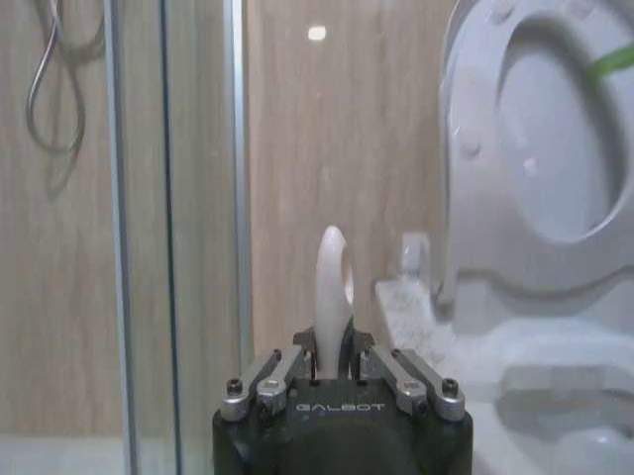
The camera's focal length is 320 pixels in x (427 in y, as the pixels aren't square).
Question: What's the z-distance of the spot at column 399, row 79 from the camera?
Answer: Depth: 82.9cm.

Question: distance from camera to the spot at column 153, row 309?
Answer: I'd say 45.0cm.

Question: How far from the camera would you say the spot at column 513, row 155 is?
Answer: 56.3cm.

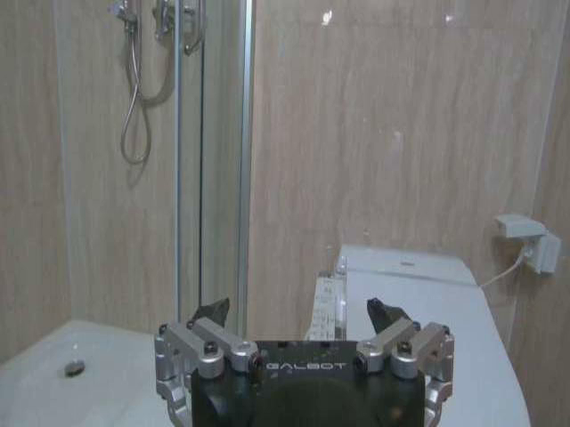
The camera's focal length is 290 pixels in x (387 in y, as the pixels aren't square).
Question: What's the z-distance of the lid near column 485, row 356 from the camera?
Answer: Depth: 65.6cm.

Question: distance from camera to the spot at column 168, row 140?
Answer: I'd say 117.2cm.

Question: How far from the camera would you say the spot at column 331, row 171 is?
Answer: 110.1cm.

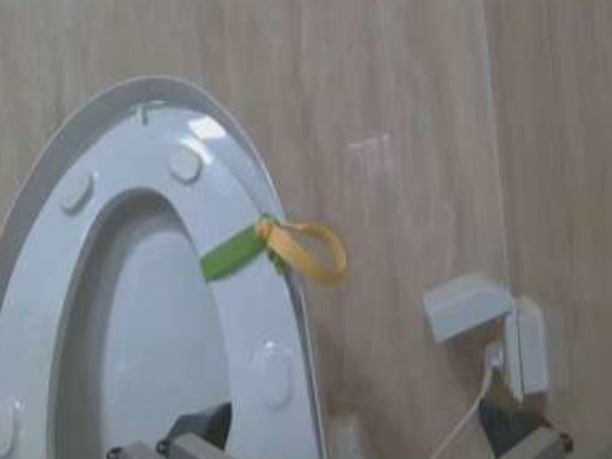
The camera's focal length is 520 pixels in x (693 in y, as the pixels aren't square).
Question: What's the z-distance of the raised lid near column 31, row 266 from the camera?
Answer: Depth: 59.7cm.

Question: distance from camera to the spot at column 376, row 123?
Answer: I'd say 81.3cm.

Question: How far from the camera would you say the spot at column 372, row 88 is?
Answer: 81.5cm.

